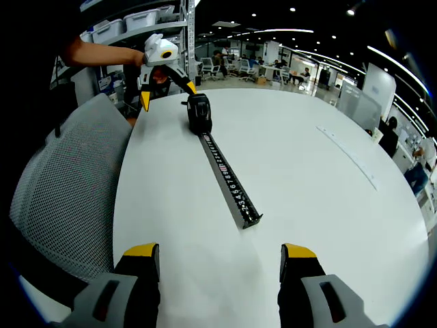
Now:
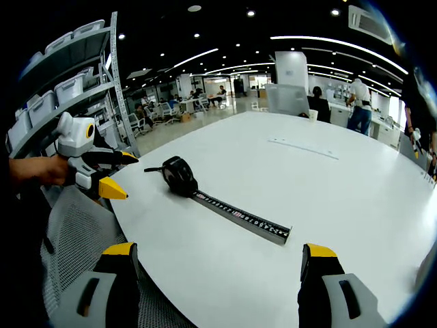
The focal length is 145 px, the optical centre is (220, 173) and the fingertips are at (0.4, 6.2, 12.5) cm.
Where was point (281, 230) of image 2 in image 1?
[250, 211]
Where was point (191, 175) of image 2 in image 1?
[208, 115]
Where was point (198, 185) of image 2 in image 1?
[212, 129]
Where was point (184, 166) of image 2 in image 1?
[202, 102]
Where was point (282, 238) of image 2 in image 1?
[242, 220]
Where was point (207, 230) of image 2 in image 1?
[190, 171]
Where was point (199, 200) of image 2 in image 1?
[203, 141]
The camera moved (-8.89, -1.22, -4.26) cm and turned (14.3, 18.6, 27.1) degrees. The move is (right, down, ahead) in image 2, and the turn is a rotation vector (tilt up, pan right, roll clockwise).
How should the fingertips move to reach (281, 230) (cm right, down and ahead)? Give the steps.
Match in image 1: (250, 211)
Lens distortion: too large to triangulate
Estimated depth: about 21.0 cm
Right of the camera: about 9.9 cm
Down from the camera: about 9.4 cm
Offset = (right, down, depth) - fingertips = (9.9, 9.4, 21.0) - (0.4, 6.2, 12.5) = (9.5, 3.2, 8.5) cm
Between the fingers? no
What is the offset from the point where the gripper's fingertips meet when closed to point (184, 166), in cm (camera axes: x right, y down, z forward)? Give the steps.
Match in image 1: (202, 102)
Lens distortion: small
With the camera's turn undone = (202, 102) rotated by (-14.3, -18.6, -27.1) degrees = (131, 163)
Parallax in x = 131 - 184 = -53 px
Pixels from centre = 131 - 220 = -89 px
Depth = (focal length * move right - pixels from centre * move ahead) / parallax = (145 * (-8.89) - (-89) * (-4.26)) / (-53) = (-1289.05 - 379.14) / (-53) = -1668.19 / (-53) = 31.5 cm
Right of the camera: about -8.2 cm
Down from the camera: about -1.6 cm
Offset = (right, down, depth) - fingertips = (-8.2, -1.6, 31.5) - (0.4, 6.2, 12.5) = (-8.6, -7.8, 19.0) cm
Between the fingers? no
